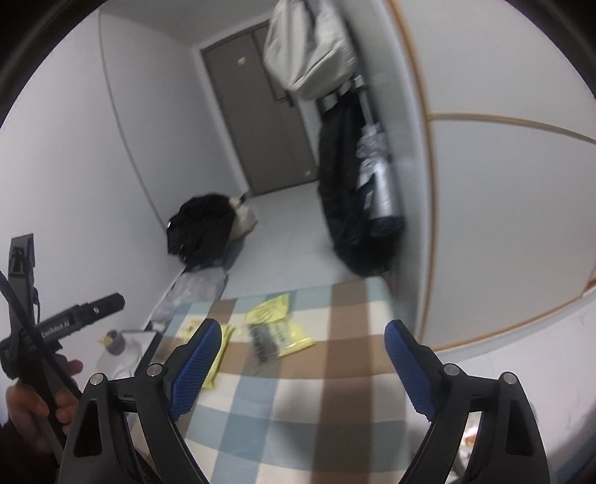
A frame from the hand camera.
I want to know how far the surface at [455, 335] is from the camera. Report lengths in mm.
Approximately 460 millimeters.

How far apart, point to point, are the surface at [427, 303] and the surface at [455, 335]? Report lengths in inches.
Approximately 7.3 inches.

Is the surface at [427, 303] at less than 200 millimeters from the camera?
No.

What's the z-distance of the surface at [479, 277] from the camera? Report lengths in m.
Approximately 0.350 meters.

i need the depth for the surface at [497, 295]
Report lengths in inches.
Approximately 14.6 inches.

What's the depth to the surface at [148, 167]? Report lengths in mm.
Approximately 1161 millimeters.

